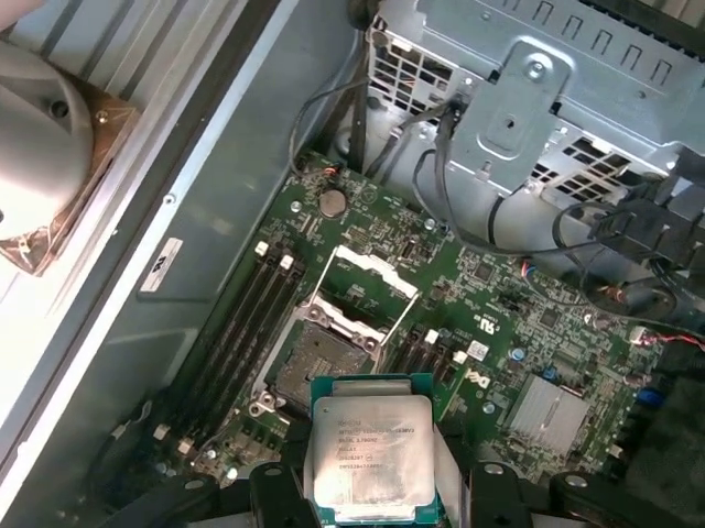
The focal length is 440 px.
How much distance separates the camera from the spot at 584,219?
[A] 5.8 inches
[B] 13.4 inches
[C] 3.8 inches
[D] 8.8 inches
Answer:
B
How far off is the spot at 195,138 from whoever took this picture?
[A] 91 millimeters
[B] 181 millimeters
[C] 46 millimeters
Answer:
B
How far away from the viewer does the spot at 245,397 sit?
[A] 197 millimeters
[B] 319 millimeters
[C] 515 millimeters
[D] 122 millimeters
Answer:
B
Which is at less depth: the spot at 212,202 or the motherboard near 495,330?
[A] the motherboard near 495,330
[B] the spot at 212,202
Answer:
B
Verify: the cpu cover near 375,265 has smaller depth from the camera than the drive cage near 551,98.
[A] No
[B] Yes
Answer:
A
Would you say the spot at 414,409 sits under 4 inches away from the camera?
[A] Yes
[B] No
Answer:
B
